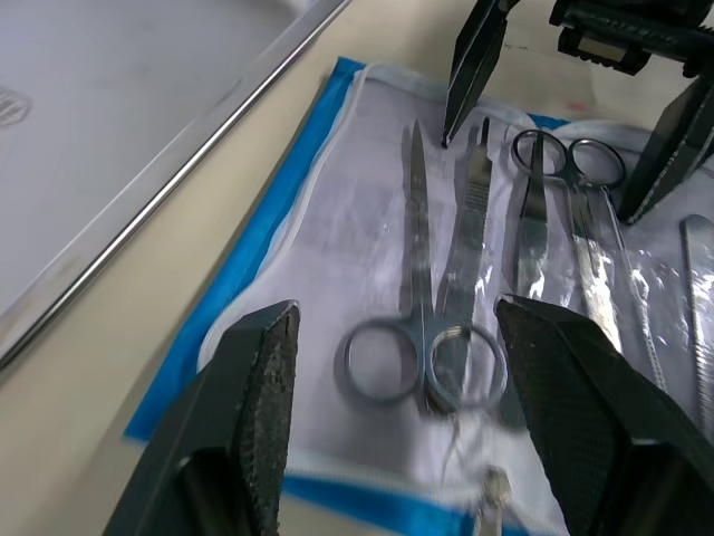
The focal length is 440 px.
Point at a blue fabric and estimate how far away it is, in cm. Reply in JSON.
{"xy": [239, 270], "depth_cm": 14.1}
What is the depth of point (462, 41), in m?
0.168
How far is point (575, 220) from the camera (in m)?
0.159
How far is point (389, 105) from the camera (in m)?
0.191
